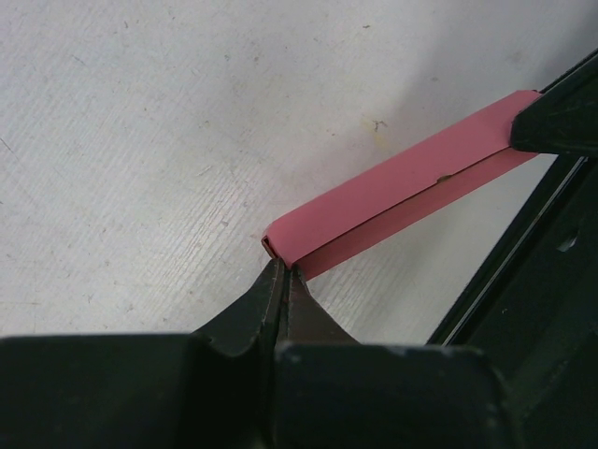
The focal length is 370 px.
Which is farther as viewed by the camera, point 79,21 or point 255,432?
point 79,21

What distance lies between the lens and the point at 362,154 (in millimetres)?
227

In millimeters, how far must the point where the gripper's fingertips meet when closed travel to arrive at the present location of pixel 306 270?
9

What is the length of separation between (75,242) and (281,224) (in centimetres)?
15.1

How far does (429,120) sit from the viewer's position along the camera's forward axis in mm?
227

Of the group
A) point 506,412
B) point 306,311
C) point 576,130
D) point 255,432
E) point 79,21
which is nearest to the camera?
point 506,412

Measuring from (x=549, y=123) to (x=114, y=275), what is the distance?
0.231 m

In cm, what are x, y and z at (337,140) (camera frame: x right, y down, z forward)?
(2.5, -5.4, 22.6)

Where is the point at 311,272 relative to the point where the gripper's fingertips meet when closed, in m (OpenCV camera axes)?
(0.011, 0.001, 0.004)

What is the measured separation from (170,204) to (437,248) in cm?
16.8

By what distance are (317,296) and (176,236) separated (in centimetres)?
9.4

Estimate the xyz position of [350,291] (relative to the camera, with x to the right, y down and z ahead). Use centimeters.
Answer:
(3.3, 3.9, 22.9)

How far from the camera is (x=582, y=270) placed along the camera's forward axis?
0.234m

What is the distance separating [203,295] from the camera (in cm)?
22.6

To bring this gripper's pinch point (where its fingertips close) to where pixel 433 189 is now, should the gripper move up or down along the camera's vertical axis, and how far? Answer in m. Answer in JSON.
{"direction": "up", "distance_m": 0.032}

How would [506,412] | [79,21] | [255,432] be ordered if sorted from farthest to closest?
[79,21] → [255,432] → [506,412]

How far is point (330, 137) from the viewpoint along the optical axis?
0.740 feet

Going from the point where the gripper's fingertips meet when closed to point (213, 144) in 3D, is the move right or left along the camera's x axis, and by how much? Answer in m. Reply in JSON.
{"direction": "left", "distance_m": 0.046}

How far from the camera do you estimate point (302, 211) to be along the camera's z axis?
0.480 ft

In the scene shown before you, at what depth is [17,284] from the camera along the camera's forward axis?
8.73 inches

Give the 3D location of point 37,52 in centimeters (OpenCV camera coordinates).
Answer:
(-15.6, -10.6, 21.8)

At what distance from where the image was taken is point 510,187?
23.0 centimetres

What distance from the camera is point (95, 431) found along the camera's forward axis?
0.029 m

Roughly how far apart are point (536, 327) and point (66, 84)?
1.083ft

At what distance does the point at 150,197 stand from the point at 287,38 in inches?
5.03

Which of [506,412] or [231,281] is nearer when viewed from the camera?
[506,412]

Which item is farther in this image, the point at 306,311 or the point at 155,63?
the point at 155,63
